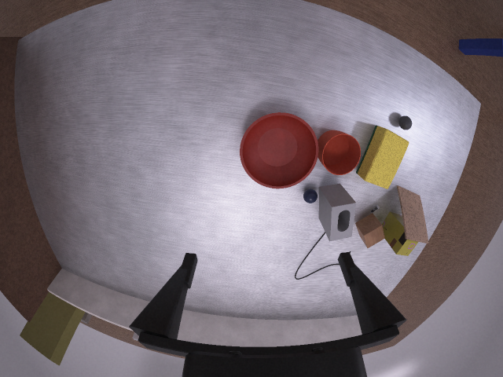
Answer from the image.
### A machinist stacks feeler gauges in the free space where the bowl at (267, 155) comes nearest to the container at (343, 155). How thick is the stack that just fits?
0.5cm

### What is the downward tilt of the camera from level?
64°

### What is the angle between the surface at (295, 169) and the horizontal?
44°

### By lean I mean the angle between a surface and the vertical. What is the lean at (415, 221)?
35°

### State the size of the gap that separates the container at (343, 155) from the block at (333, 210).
4.1cm

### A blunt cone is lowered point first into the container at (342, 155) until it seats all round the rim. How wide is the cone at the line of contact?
7.1cm

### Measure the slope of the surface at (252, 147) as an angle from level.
38°

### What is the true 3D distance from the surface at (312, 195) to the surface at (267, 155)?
11.4cm

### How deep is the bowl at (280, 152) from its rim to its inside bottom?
3.1cm

